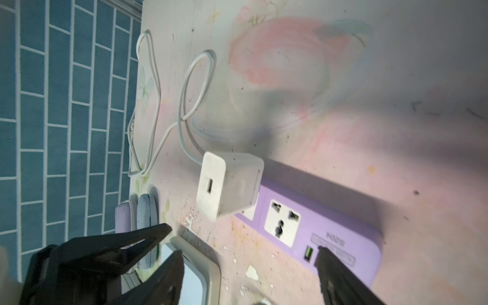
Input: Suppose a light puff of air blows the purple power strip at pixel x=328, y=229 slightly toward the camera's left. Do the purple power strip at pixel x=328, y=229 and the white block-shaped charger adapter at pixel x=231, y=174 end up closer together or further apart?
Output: closer together
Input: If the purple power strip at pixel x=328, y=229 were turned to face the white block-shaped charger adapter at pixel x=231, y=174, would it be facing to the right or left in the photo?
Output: left
